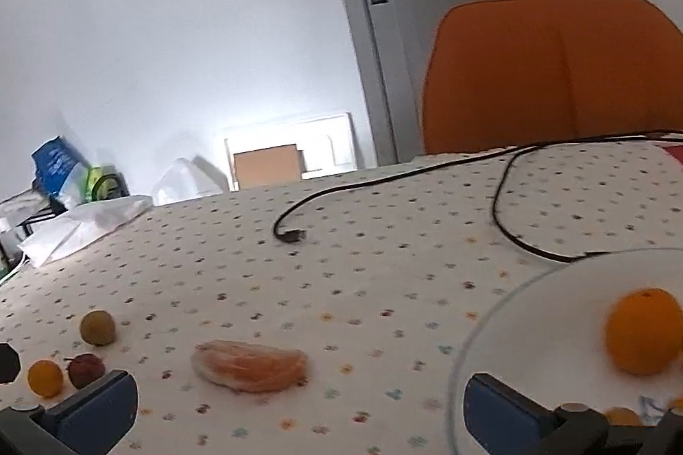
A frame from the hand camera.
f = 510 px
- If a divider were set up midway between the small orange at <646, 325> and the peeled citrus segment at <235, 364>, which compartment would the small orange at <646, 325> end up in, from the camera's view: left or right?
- right
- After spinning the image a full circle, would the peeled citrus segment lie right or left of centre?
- left
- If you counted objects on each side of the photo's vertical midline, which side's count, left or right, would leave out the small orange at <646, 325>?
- left
